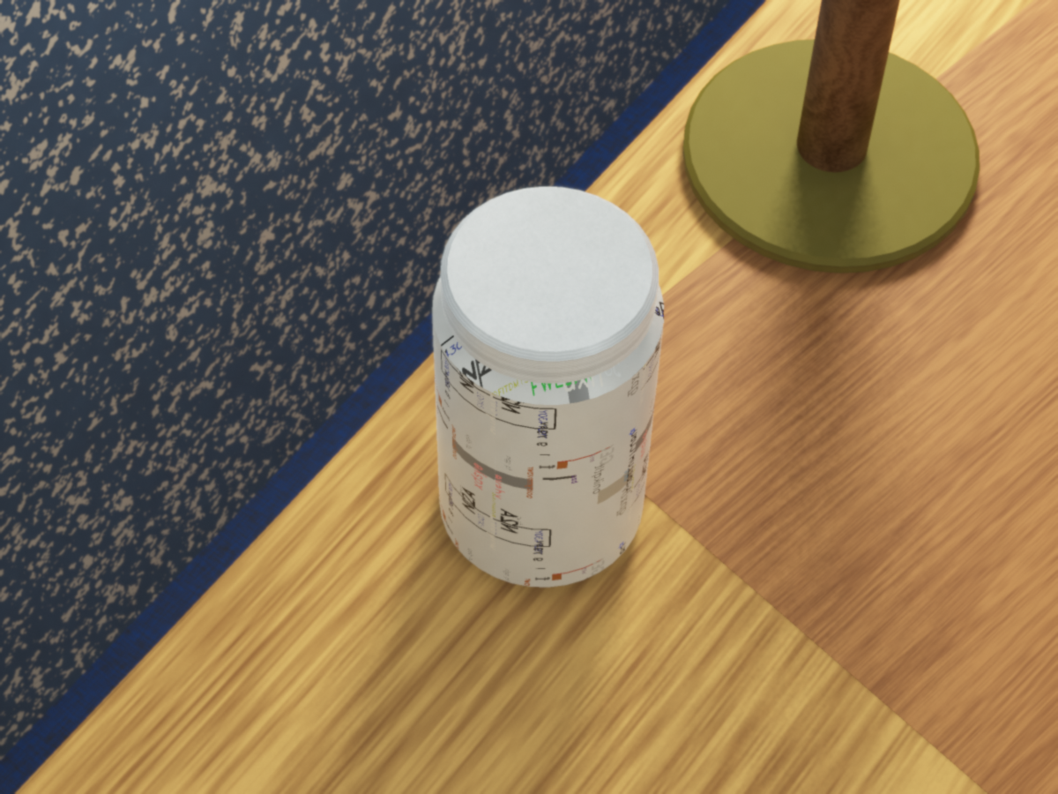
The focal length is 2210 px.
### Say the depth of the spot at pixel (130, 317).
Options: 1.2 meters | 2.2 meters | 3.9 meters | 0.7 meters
1.2 meters

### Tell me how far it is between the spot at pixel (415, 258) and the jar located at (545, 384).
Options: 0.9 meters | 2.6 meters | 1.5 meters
0.9 meters

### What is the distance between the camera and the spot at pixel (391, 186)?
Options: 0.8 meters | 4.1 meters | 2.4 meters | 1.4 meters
1.4 meters

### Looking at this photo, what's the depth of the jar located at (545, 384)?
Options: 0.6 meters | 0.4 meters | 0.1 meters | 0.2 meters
0.6 meters

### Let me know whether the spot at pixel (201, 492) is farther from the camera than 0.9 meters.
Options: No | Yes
Yes

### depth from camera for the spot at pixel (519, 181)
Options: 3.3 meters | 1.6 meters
1.6 meters

